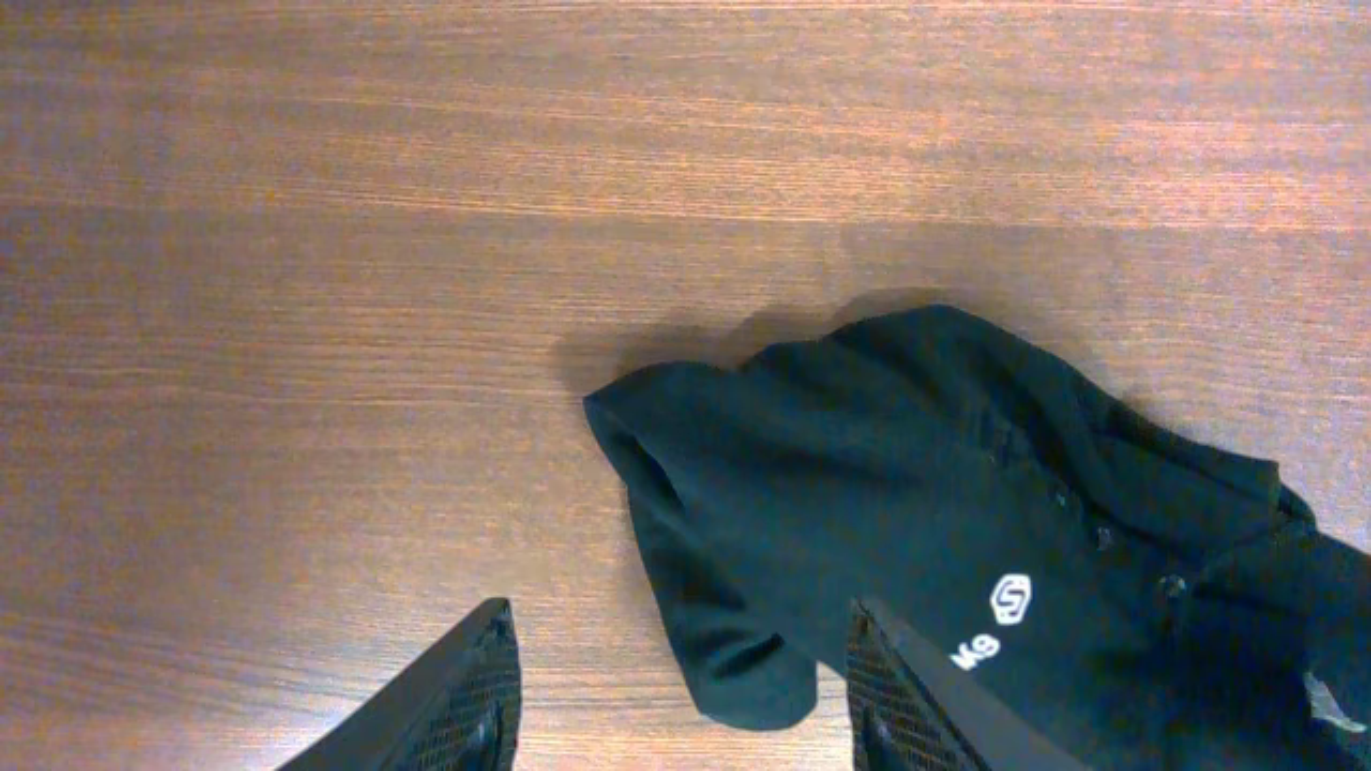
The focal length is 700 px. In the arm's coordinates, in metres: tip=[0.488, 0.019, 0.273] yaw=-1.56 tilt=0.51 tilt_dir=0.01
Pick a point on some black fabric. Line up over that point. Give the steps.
Black fabric: pixel (907, 463)
Going straight down, the gripper lands at: (682, 488)
Error right in the picture ≈ 0.102 m
Error up in the picture ≈ 0.013 m
Picture right, in the arm's axes = (cos(yaw), sin(yaw)) = (cos(-1.56), sin(-1.56)) = (0.011, -1.000)
Picture up, in the arm's axes = (-sin(yaw), cos(yaw)) = (1.000, 0.011)
Move = error right × picture right + error up × picture up = 0.102 × (0.011, -1.000) + 0.013 × (1.000, 0.011) = (0.014, -0.102) m
New position = tip + move = (0.488, 0.019) + (0.014, -0.102) = (0.502, -0.083) m
Length of the move = √(0.014² + (-0.102)²) = 0.103 m
Lined up to begin with (within 0.02 m)? 0.103 ≥ 0.02, so no
